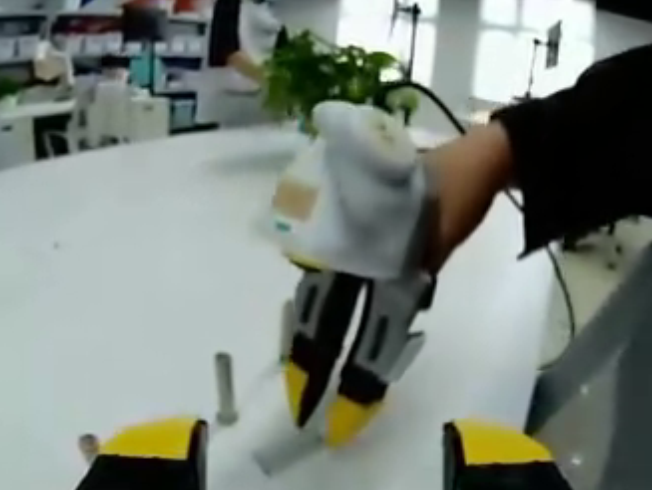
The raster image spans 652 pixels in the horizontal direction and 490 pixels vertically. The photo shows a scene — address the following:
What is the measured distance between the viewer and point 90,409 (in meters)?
0.262

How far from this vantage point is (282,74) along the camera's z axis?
894 millimetres

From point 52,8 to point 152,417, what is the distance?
5.635 m

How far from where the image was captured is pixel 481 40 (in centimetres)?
412.8

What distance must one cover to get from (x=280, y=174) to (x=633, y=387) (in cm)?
85.3

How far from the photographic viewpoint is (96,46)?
422.0cm

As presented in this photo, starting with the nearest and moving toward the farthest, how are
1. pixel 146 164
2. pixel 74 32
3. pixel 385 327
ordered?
pixel 385 327, pixel 146 164, pixel 74 32

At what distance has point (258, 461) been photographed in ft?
0.809

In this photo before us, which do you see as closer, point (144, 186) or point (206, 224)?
point (206, 224)

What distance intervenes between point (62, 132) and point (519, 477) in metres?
3.296

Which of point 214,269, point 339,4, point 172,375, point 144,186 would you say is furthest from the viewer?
point 339,4

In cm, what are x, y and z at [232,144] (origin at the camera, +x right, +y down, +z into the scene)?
(-30.3, -32.2, 131.0)

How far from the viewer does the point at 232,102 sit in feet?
5.431

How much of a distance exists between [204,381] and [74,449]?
0.392ft

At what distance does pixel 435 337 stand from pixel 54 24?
559.7 cm

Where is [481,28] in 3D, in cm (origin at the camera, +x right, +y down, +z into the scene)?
(175.6, -243.7, 408.9)

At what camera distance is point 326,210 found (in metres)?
0.177

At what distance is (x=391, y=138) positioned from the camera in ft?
0.553

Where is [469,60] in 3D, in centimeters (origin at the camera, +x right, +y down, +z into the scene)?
(162.5, -208.2, 426.2)

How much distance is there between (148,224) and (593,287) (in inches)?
96.23

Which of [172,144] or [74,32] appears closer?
[172,144]

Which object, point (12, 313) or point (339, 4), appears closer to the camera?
point (12, 313)

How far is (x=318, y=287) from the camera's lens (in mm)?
257
